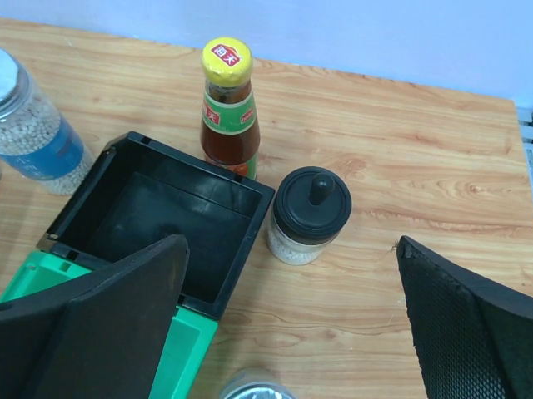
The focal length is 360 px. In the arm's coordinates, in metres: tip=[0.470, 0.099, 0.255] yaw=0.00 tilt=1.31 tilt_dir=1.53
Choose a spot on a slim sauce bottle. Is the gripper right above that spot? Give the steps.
Slim sauce bottle: at (231, 137)
Where the gripper would land: (260, 314)
Offset right in the image ~ -0.036 m
Offset up in the image ~ 0.117 m
Image right, in the arm's axes = (cos(yaw), sin(yaw)) = (cos(0.00), sin(0.00)) = (1.000, 0.000)
Image up, in the arm's axes = (-sin(yaw), cos(yaw)) = (0.000, 1.000)
Move = offset right * image right + offset up * image up = -0.036 * (1.000, 0.000) + 0.117 * (0.000, 1.000) = (-0.036, 0.117) m
Target = tip + move = (0.470, 0.099) + (-0.036, 0.117) = (0.434, 0.216) m
Length of the move = sqrt((-0.036)**2 + 0.117**2) = 0.122 m
Lined up (within 0.02 m)? 0.122 >= 0.02, so no
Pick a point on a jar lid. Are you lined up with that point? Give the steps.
Jar lid: at (314, 199)
Where the gripper would land: (260, 314)
Offset right in the image ~ 0.032 m
Offset up in the image ~ 0.071 m
Image right, in the arm's axes = (cos(yaw), sin(yaw)) = (cos(0.00), sin(0.00)) = (1.000, 0.000)
Image up, in the arm's axes = (-sin(yaw), cos(yaw)) = (0.000, 1.000)
Move = offset right * image right + offset up * image up = 0.032 * (1.000, 0.000) + 0.071 * (0.000, 1.000) = (0.032, 0.071) m
Target = tip + move = (0.470, 0.099) + (0.032, 0.071) = (0.502, 0.170) m
Length of the move = sqrt(0.032**2 + 0.071**2) = 0.078 m
Lined up (within 0.02 m)? 0.078 >= 0.02, so no
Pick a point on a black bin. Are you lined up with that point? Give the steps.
Black bin: at (151, 194)
Where the gripper would land: (260, 314)
Offset right in the image ~ -0.121 m
Offset up in the image ~ 0.117 m
Image right, in the arm's axes = (cos(yaw), sin(yaw)) = (cos(0.00), sin(0.00)) = (1.000, 0.000)
Image up, in the arm's axes = (-sin(yaw), cos(yaw)) = (0.000, 1.000)
Move = offset right * image right + offset up * image up = -0.121 * (1.000, 0.000) + 0.117 * (0.000, 1.000) = (-0.121, 0.117) m
Target = tip + move = (0.470, 0.099) + (-0.121, 0.117) = (0.349, 0.216) m
Length of the move = sqrt((-0.121)**2 + 0.117**2) = 0.168 m
Lined up (within 0.02 m)? 0.168 >= 0.02, so no
